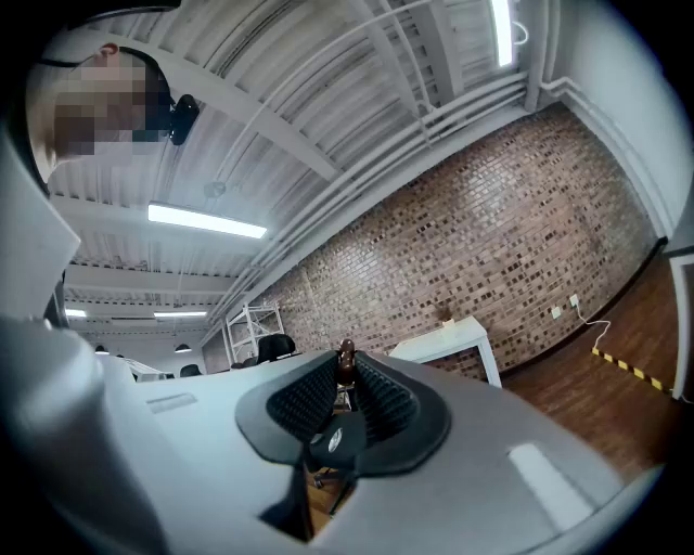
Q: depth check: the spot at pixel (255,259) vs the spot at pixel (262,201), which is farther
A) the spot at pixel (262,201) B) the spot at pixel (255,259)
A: B
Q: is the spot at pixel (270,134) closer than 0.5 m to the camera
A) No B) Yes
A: A
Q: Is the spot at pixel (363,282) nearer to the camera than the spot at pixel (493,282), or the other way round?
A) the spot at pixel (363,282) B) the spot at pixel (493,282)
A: B
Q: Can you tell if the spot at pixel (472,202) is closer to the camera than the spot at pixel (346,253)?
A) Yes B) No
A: A
